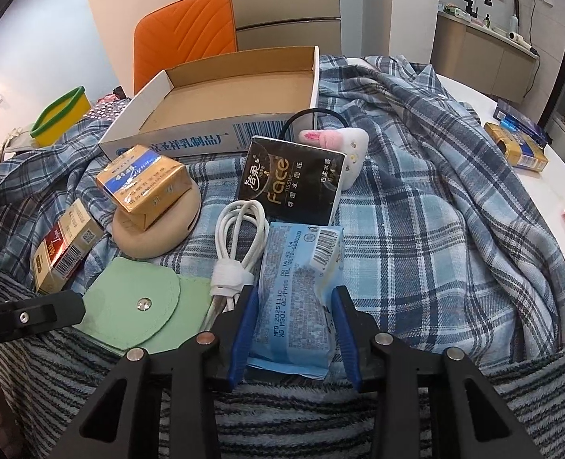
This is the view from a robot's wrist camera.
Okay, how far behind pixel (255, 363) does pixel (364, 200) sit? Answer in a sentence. My estimate is 0.065 m.
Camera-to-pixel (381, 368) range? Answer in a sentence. The depth is 0.064 m.
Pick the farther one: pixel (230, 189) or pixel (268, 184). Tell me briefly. pixel (230, 189)
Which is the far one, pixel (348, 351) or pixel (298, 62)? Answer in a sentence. Pixel (298, 62) is the more distant one.
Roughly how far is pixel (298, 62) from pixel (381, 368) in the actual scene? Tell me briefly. Around 0.346 m.
